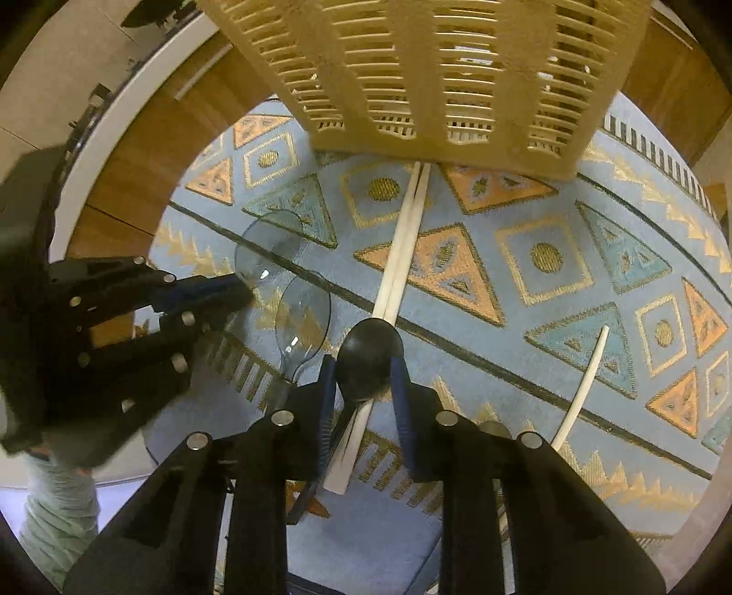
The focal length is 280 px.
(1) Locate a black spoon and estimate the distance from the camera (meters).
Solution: <369, 354>, 0.128 m
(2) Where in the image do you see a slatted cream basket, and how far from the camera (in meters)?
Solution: <438, 68>, 0.086 m
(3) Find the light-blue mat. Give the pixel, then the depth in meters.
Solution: <549, 256>, 0.128 m
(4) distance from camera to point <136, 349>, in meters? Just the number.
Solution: 0.096
